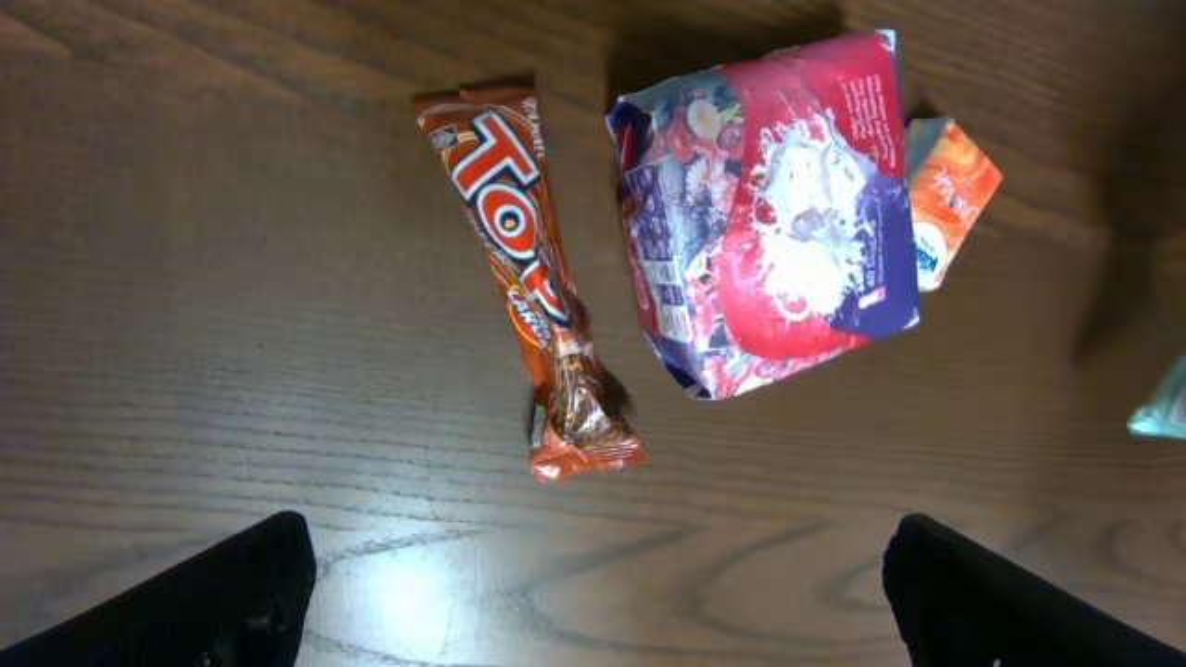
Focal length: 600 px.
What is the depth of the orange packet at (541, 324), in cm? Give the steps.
True span ≈ 16.9 cm
Edge pixels: (472, 91), (585, 469)
Span in pixels = √((585 - 472)² + (469 - 91)²) = 395 px
Depth = focal length · true span / span in pixels = 600 · 16.9 / 395 = 25.7 cm
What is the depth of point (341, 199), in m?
0.244
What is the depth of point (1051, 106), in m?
0.350
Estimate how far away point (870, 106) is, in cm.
24.4
